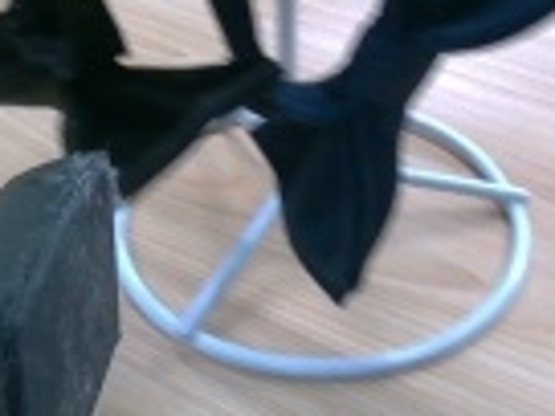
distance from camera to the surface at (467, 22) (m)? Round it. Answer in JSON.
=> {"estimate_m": 0.17}
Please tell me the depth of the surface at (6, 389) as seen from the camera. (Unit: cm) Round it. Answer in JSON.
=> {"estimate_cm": 7}
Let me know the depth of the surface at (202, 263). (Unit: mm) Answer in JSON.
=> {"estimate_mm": 283}
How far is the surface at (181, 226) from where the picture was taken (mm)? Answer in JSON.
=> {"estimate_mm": 297}
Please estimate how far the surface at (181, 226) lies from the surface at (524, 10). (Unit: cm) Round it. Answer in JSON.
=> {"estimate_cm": 16}
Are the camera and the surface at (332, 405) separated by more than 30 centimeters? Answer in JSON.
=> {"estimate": false}
